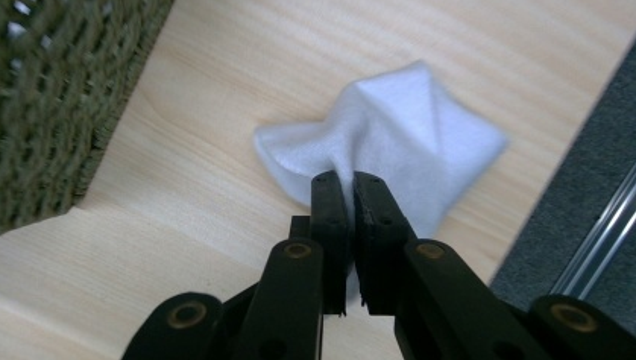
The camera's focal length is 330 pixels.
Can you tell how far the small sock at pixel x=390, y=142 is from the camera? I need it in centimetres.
About 13.8cm
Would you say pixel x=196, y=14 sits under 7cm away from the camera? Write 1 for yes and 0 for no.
0
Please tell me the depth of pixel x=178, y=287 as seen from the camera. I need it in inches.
About 6.7in
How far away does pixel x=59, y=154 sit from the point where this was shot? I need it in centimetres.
About 13.4cm
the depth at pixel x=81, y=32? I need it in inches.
About 4.6in
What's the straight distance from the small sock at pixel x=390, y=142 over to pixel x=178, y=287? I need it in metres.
About 0.130m
